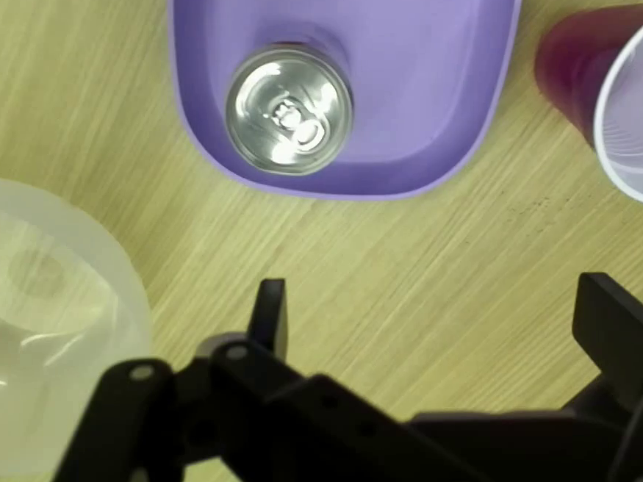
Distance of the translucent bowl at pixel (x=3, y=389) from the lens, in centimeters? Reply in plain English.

The estimated depth of the translucent bowl at pixel (x=3, y=389) from the camera is 38.0 cm.

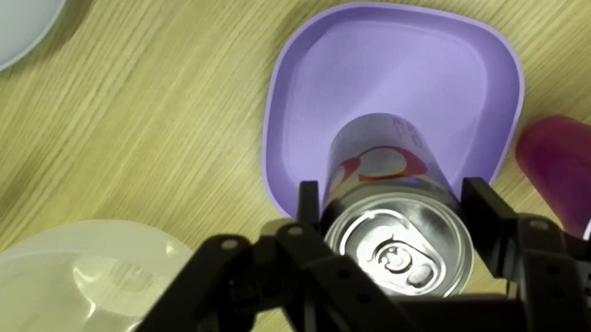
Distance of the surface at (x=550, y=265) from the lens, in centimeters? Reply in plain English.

The estimated depth of the surface at (x=550, y=265) from the camera is 9.7 cm.

